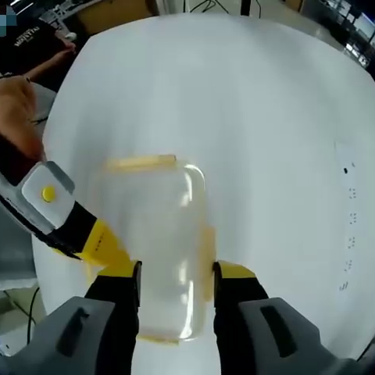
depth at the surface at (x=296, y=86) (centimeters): 21.5
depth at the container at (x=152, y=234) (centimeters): 19.6
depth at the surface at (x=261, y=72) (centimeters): 22.3
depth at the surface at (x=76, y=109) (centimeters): 24.1
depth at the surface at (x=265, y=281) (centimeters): 17.5
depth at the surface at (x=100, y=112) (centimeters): 23.2
